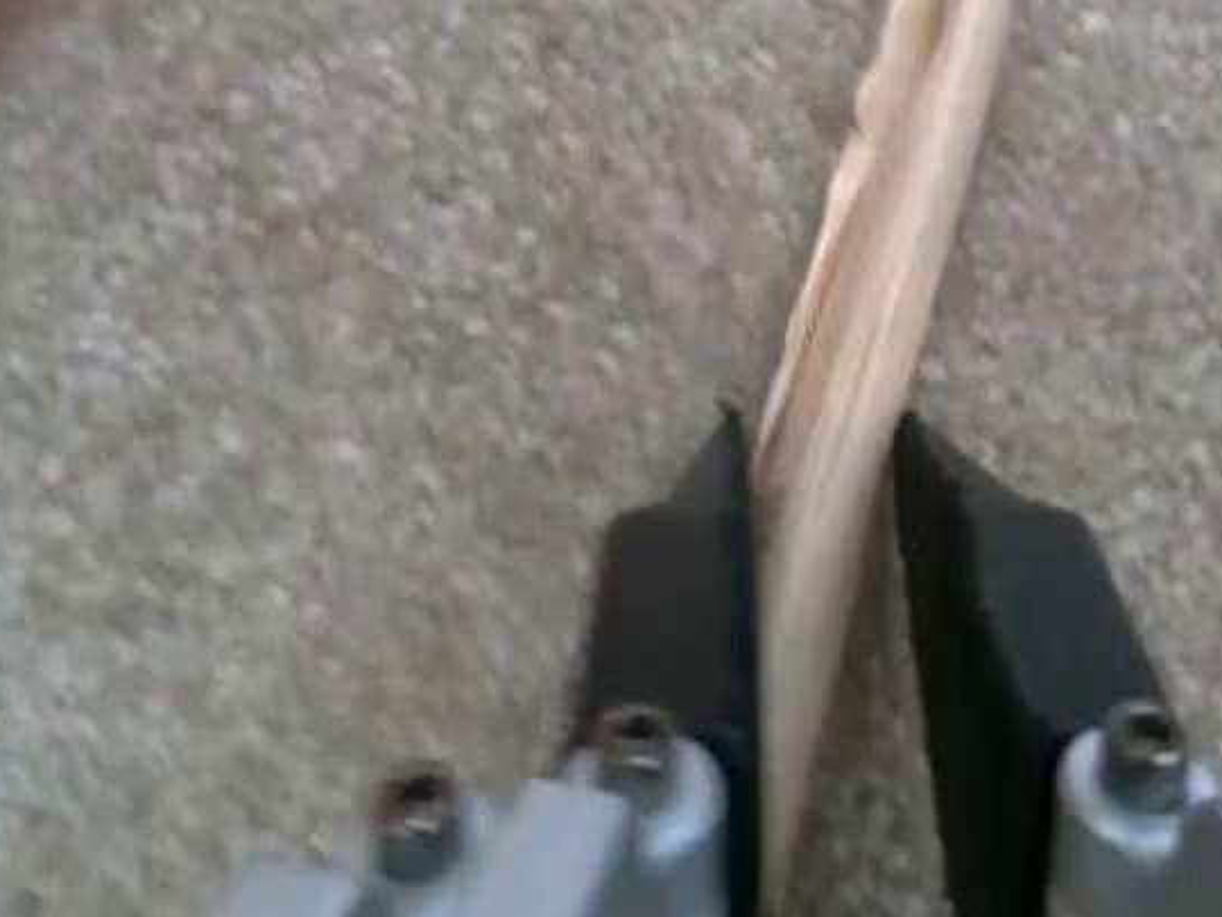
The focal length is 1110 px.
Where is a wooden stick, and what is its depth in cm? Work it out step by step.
Location: (840, 390)
Opposite edges: (812, 268), (932, 300)
Size in pixels = sqrt((932 - 812)**2 + (300 - 268)**2) = 124 px
True size ~ 1.5 cm
Depth = focal length * true size / size in pixels = 1110 * 1.5 / 124 = 13.4 cm
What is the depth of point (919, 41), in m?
0.14
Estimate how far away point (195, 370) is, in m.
0.13
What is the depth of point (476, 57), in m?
0.14
